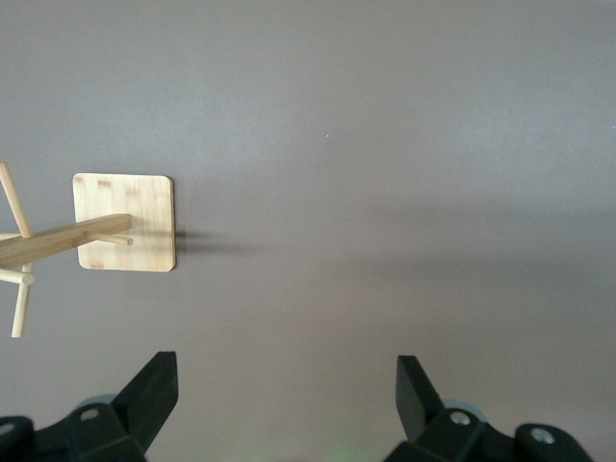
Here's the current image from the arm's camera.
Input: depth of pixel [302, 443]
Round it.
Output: 27 inches
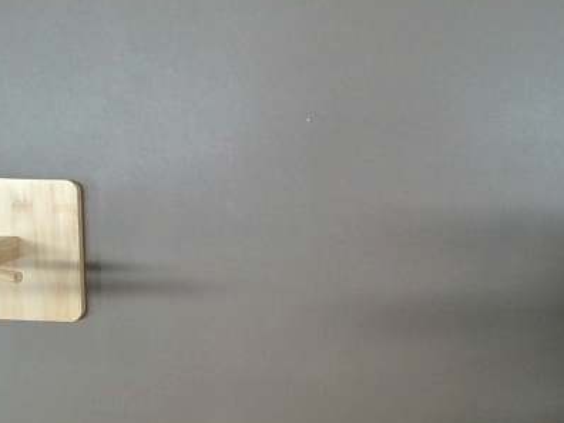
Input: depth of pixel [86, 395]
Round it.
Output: 25 inches
